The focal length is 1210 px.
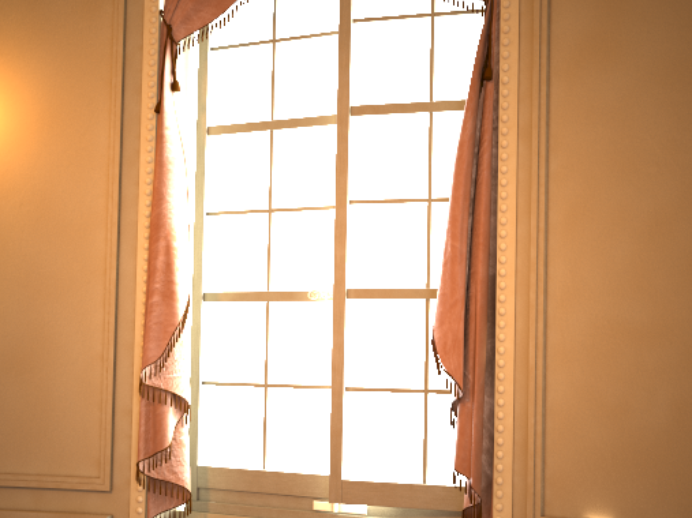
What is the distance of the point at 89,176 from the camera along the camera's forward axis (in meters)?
4.38

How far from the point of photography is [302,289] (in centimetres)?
429

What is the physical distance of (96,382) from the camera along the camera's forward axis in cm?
430

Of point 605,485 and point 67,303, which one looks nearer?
point 605,485

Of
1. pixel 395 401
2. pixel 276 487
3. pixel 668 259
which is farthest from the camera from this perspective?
pixel 276 487

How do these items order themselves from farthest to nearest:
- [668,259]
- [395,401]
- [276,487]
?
1. [276,487]
2. [395,401]
3. [668,259]

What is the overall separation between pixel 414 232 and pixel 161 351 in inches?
37.0

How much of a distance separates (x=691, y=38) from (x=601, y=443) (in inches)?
44.2

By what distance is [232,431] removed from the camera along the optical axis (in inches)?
172

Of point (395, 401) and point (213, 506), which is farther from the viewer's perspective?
point (213, 506)

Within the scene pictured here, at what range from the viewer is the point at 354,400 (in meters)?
4.04

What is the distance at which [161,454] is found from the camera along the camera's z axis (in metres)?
4.13

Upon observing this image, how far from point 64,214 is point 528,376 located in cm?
185

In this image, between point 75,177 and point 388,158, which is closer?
point 388,158

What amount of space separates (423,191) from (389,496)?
1.01m

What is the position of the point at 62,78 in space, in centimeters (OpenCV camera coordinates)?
(-104, -66, 443)

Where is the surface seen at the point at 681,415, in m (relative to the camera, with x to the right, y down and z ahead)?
(0.88, 0.41, 3.18)

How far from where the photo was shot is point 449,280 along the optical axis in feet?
12.0

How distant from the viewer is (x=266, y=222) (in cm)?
438

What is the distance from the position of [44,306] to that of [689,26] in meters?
2.43

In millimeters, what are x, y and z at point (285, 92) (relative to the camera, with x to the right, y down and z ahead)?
(-218, -602, 4392)

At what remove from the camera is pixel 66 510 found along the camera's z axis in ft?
14.1

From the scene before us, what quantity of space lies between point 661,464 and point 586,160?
0.88 metres
